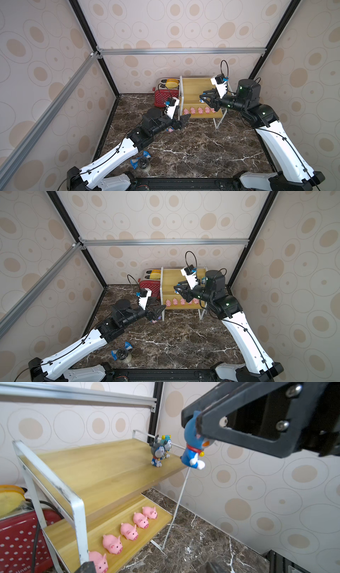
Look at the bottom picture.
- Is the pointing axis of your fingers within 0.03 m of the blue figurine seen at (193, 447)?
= no
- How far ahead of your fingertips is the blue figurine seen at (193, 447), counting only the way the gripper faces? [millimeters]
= 68
